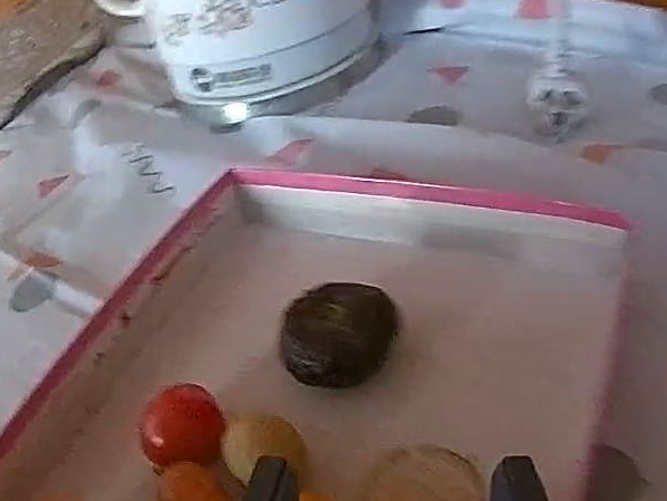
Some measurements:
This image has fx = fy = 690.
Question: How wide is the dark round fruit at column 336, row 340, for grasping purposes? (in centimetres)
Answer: Approx. 4.0 centimetres.

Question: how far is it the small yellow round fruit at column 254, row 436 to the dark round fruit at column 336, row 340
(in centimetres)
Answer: Approx. 4.3 centimetres.

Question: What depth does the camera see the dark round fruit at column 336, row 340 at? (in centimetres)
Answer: Approx. 23.3 centimetres.

